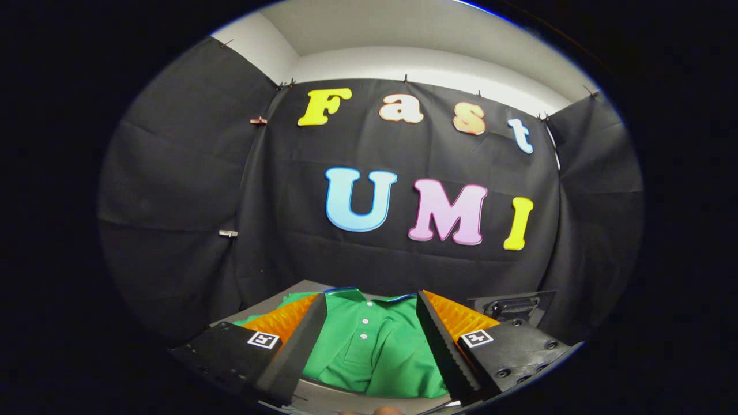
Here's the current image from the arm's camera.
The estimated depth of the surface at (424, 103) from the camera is 101.7 cm.
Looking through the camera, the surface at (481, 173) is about 97.0 cm away.
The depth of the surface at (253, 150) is 118.3 cm.
